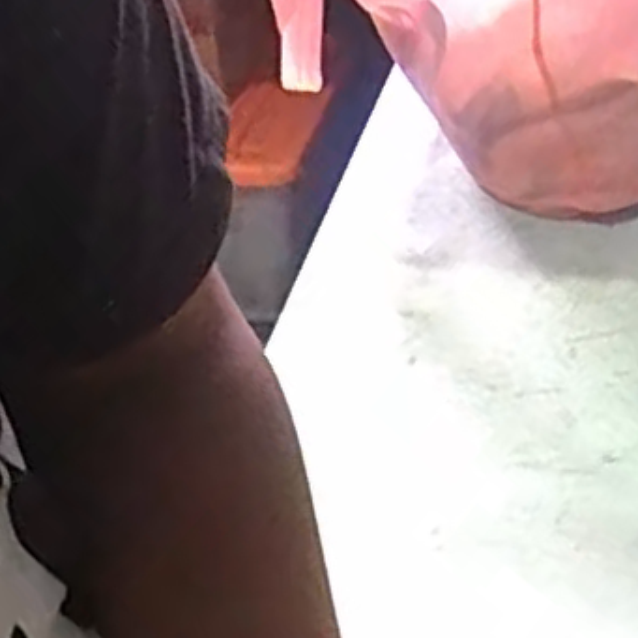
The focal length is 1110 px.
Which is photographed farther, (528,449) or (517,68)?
(517,68)

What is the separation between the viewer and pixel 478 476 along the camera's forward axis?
653 millimetres

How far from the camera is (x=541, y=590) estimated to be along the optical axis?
61.0 centimetres

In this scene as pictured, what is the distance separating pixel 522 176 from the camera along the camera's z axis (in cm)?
86.5

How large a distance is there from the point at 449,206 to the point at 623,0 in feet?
0.67

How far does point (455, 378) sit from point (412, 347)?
4.2 cm

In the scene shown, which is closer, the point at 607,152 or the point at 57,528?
the point at 57,528

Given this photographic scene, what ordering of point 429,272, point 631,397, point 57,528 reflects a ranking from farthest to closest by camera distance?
1. point 429,272
2. point 631,397
3. point 57,528

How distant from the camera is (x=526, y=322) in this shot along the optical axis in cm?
76.4

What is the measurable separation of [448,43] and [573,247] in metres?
0.18

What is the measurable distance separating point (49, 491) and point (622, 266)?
0.56 meters

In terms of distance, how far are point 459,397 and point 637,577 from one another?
16.2 centimetres

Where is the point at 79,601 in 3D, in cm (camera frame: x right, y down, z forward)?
(-7.8, 9.2, 37.4)

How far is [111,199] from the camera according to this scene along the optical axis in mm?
340

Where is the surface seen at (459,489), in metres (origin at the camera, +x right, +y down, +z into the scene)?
(0.082, 0.099, 0.650)

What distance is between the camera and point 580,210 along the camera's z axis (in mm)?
847

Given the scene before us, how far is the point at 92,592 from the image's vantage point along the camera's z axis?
14.72 inches

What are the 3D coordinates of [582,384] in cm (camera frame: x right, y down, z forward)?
(17.1, 4.2, 71.3)

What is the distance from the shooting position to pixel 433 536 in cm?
63.7

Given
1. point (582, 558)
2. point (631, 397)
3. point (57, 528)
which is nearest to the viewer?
point (57, 528)

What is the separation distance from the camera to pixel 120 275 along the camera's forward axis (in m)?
0.35

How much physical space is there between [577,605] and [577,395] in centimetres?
15.1
